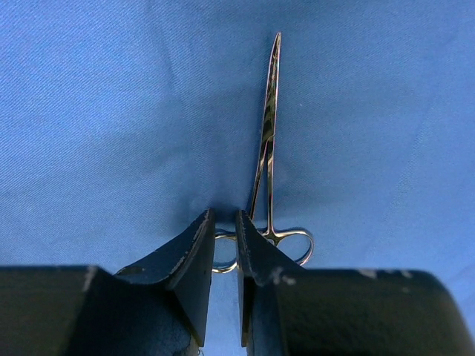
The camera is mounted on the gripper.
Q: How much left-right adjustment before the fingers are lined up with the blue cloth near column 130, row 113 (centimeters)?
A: Probably 3.8 cm to the left.
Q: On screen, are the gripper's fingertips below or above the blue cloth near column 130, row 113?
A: In the 2D image, the gripper's fingertips are below the blue cloth near column 130, row 113.
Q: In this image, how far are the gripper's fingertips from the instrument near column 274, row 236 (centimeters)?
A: 3.2 cm in a straight line.
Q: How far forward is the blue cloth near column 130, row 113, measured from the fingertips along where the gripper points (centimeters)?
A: 1.6 cm.
